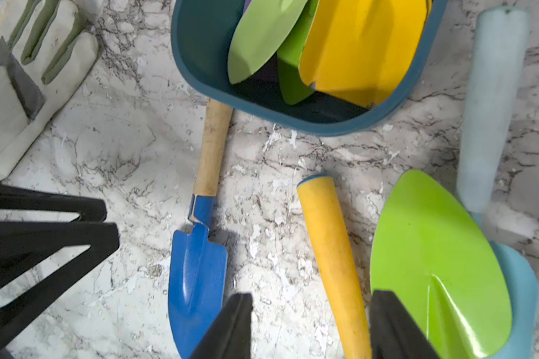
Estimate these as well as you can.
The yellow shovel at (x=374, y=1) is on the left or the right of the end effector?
Right
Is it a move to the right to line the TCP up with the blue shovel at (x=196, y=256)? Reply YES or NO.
NO
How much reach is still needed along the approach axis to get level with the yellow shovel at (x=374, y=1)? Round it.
~15 cm
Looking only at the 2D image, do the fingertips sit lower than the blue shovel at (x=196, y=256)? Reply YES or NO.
YES
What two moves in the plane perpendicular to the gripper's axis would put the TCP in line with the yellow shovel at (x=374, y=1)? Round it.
Right by 4 cm, up by 7 cm
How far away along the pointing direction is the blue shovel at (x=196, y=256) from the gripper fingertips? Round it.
~12 cm
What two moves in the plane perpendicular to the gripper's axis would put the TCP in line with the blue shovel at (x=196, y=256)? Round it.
Left by 8 cm, down by 10 cm
